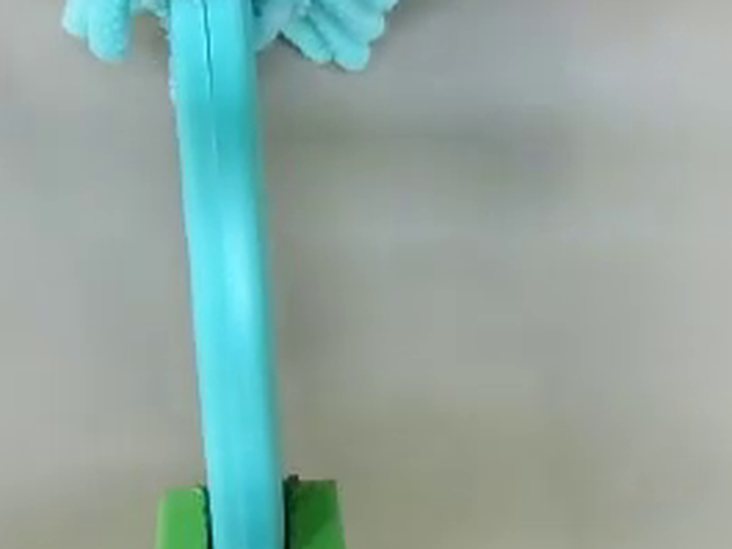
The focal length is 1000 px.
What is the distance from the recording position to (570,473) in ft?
0.644

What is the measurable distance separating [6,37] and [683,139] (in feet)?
0.445

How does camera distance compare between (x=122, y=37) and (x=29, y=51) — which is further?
(x=29, y=51)

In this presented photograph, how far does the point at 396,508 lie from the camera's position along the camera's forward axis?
19.8cm

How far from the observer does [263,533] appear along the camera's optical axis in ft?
0.414

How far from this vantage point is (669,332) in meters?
0.193

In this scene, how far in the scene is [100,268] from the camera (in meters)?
0.193

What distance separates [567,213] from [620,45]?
34 mm

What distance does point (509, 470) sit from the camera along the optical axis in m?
0.196

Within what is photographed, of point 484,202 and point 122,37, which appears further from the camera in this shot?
point 484,202

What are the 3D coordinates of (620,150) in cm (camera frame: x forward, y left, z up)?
(19.0, -5.0, 2.3)

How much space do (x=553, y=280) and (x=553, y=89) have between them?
0.036 m

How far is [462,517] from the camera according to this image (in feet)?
0.649

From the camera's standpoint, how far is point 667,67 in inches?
7.40

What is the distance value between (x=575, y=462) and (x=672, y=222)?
50 millimetres

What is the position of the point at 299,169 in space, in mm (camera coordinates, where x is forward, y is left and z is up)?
(191, 12, 20)

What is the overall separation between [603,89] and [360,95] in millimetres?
47

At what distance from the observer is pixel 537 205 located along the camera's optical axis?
7.52 inches

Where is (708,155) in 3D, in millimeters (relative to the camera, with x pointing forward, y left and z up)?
(190, -68, 23)

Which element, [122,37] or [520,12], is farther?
[520,12]

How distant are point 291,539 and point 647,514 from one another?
97 millimetres
